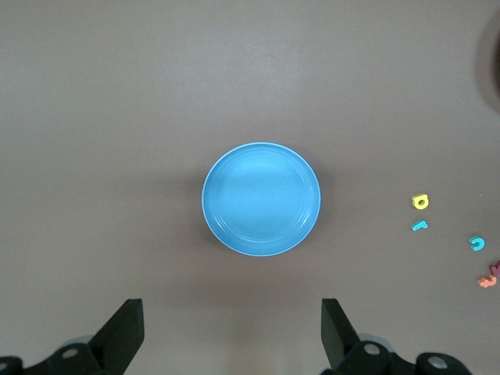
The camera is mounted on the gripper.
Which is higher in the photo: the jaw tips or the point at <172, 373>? In the photo, the jaw tips appear higher than the point at <172, 373>.
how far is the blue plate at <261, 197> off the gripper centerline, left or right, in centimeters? Around 2.5 cm to the right.
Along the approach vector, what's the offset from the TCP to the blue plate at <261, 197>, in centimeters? Approximately 36.3 cm.
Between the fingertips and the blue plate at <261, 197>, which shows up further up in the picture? The blue plate at <261, 197> is further up in the picture.
